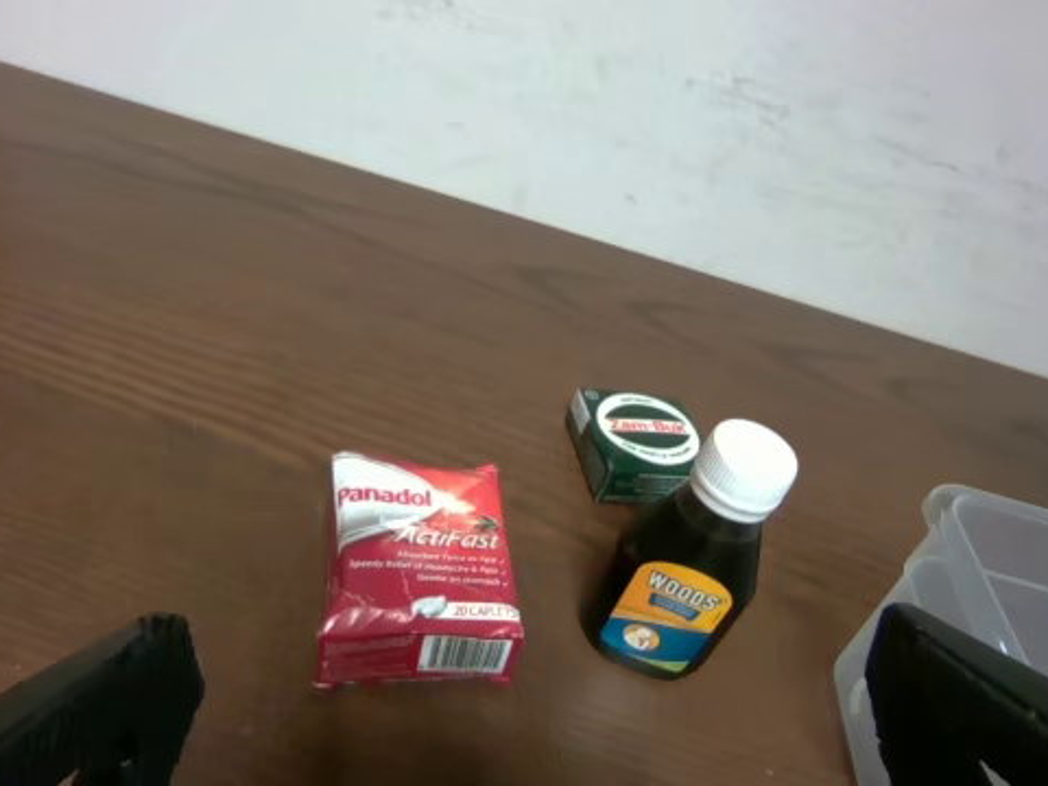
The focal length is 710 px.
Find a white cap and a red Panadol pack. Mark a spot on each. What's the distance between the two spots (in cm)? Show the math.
White cap: pixel (745, 461), depth ~ 22.4 cm
Red Panadol pack: pixel (420, 623), depth ~ 23.8 cm
Offset in the image plane ~ 11.8 cm
Depth offset = 23.8 - 22.4 = 1.4 cm
Distance = sqrt(offset in the image plane**2 + depth offset**2) = sqrt(11.8**2 + 1.4**2) = 11.9 cm
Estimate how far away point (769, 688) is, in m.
0.292
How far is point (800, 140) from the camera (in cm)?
55.0
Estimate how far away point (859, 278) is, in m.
0.602
